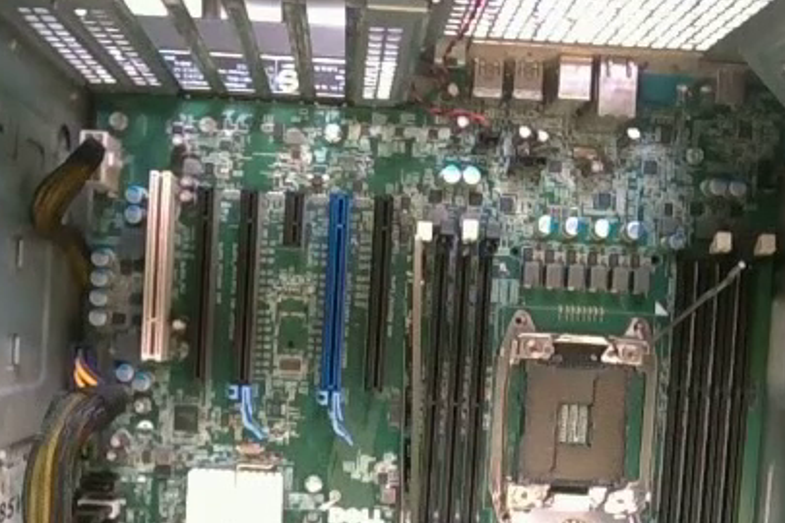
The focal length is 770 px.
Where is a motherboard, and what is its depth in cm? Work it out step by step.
Pixel: (316, 318)
Edge pixels: (92, 370), (762, 368)
Size in pixels = sqrt((762 - 92)^2 + (370 - 368)^2) = 670 px
True size: about 31.2 cm
Distance = focal length * true size / size in pixels = 770 * 31.2 / 670 = 35.9 cm
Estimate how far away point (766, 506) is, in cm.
35.9
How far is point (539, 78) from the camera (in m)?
0.337
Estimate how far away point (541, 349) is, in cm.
35.4
